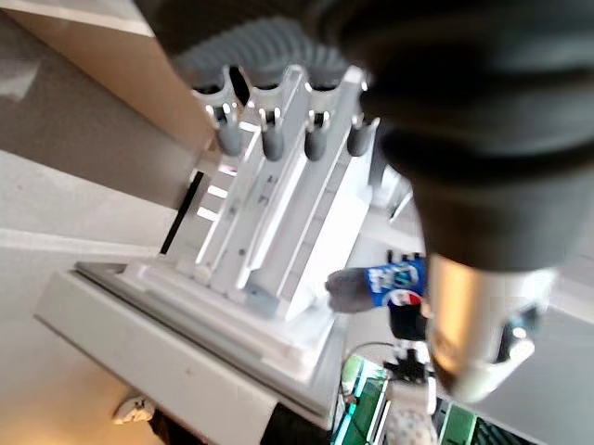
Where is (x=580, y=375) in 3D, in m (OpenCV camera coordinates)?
(0.671, 0.325, 0.706)

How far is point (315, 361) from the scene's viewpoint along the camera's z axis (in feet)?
0.84

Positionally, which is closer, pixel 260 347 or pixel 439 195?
pixel 439 195

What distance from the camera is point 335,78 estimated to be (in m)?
0.12

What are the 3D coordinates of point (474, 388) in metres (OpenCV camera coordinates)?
(0.067, 0.058, 0.116)

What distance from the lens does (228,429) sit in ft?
0.67

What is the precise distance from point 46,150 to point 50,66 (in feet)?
0.53

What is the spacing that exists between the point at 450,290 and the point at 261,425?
17.3 centimetres

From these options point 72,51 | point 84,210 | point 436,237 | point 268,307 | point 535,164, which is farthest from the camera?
point 84,210

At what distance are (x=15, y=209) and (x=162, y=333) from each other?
0.59 m

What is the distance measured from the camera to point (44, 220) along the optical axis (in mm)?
632

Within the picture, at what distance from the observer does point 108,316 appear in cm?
24.7

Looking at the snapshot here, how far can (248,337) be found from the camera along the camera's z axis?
0.26 metres

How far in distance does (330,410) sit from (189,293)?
168 millimetres

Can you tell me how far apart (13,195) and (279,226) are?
0.60 metres

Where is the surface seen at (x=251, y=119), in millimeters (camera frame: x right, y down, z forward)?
(-63, -146, 348)

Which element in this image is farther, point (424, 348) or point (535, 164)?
point (424, 348)

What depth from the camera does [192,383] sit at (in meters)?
0.22

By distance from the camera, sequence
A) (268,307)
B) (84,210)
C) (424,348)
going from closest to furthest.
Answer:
(268,307)
(424,348)
(84,210)

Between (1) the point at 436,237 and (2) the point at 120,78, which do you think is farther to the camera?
(2) the point at 120,78

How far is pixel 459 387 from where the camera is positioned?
11.9 centimetres

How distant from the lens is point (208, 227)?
1.105ft

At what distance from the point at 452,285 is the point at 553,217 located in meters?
0.03
